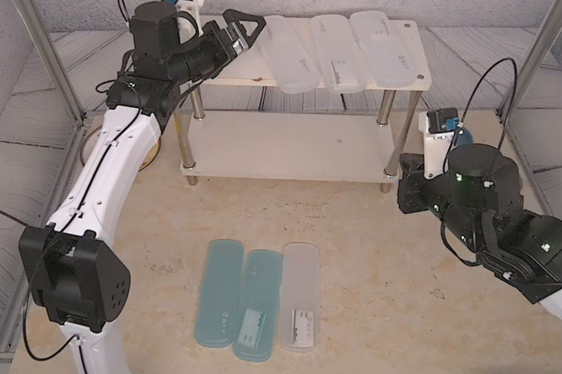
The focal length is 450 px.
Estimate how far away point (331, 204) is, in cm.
105.0
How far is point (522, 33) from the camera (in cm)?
109.1
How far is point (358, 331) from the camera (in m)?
0.867
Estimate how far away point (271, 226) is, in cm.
101.5
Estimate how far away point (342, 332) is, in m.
0.865
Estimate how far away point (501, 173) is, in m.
0.473
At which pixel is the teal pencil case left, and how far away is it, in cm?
(222, 279), 93.1 cm
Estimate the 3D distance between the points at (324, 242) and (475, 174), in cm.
53.9
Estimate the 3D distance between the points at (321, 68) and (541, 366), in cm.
66.9
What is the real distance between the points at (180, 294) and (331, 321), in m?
0.305
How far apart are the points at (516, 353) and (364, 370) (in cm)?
28.6
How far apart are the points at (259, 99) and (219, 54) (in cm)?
54.7
